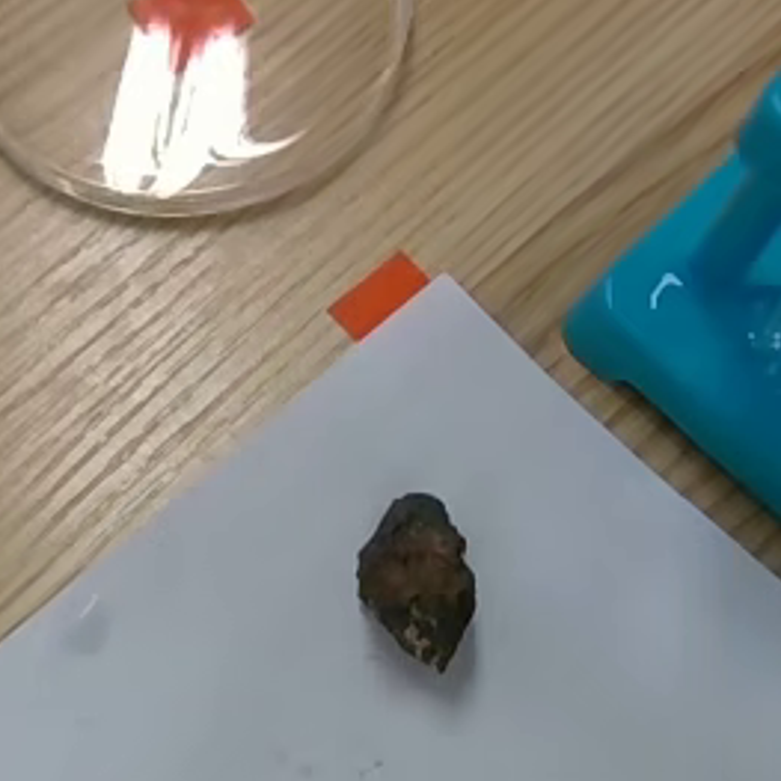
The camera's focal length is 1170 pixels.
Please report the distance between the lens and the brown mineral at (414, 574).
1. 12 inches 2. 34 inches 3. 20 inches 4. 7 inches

4

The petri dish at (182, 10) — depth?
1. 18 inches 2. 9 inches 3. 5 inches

2

